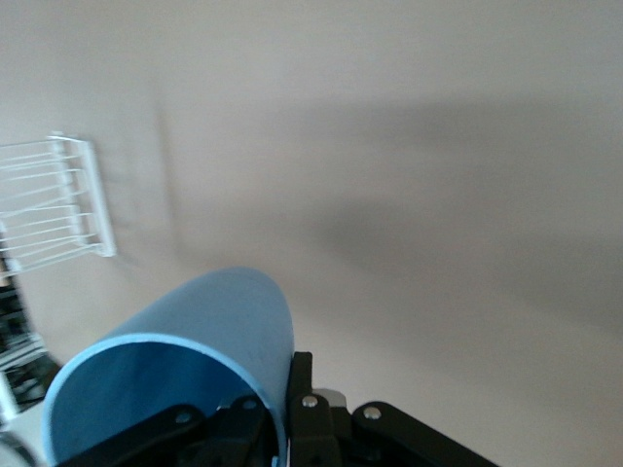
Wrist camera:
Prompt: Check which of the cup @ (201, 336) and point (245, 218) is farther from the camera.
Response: point (245, 218)

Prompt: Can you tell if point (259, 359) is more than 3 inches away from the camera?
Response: yes

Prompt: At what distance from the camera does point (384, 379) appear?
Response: 44.9 centimetres

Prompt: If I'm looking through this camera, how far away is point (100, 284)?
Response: 87.8 centimetres

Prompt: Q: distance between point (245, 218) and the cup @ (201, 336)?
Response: 40.3 centimetres

